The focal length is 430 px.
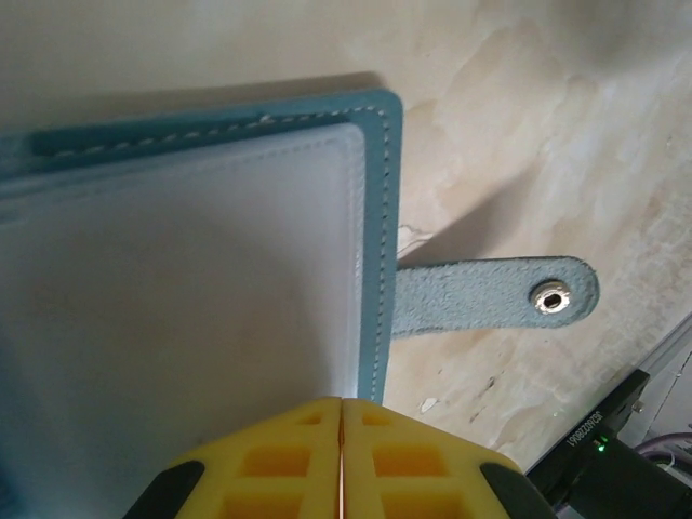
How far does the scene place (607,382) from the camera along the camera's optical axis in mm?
311

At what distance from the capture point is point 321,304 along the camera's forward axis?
0.09m

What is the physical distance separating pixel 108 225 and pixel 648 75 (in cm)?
16.9

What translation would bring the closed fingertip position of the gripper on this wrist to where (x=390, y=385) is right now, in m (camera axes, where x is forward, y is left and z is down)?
(0.031, -0.014, 0.002)

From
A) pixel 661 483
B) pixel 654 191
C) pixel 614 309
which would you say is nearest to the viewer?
pixel 654 191

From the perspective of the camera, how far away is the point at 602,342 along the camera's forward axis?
0.25 metres

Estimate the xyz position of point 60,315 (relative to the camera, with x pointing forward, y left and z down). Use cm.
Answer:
(5.6, 3.7, 0.7)

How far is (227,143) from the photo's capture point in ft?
0.20

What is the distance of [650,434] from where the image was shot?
39.4cm

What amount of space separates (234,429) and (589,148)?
0.14 meters

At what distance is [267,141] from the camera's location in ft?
0.21

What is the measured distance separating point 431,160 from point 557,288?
49 mm

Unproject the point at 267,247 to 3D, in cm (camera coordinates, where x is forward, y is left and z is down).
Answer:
(7.2, 1.2, -0.3)

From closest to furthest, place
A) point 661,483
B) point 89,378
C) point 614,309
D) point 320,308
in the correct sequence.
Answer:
point 89,378 < point 320,308 < point 614,309 < point 661,483

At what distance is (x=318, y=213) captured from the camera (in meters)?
0.08

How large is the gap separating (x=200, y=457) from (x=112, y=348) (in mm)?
21

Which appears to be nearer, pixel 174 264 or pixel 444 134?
pixel 174 264

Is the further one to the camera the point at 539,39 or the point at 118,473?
the point at 539,39

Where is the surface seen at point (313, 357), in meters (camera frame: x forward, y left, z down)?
(0.091, 0.006, 0.020)

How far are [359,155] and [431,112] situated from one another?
0.078 feet

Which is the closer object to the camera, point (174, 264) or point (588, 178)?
point (174, 264)

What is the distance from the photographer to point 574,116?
12.3 cm

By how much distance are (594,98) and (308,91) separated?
10.1 centimetres

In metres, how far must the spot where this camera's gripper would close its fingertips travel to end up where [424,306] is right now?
0.03

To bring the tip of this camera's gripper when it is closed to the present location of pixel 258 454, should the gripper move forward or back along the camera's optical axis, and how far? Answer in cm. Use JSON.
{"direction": "back", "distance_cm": 2.3}

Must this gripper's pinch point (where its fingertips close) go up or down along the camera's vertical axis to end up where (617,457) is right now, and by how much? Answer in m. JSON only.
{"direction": "down", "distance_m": 0.105}

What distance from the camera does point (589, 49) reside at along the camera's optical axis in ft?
0.37
